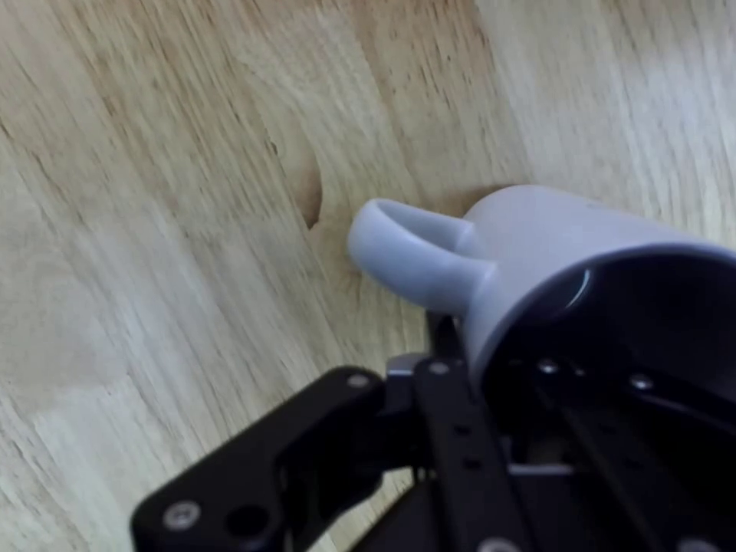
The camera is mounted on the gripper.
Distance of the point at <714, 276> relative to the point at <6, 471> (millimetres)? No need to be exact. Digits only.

305

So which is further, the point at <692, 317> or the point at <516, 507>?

point at <692, 317>

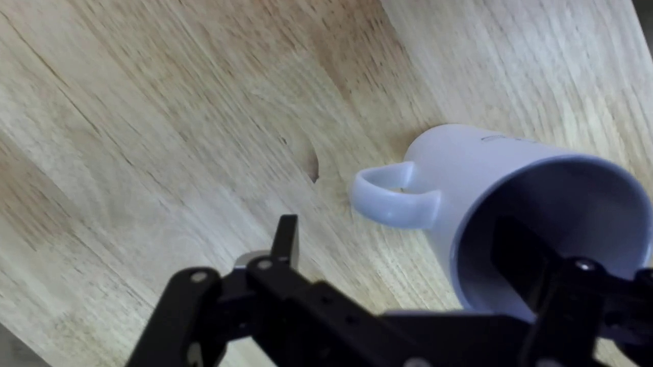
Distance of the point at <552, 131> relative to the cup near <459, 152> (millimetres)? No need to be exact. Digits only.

124

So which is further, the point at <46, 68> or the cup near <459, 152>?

point at <46, 68>

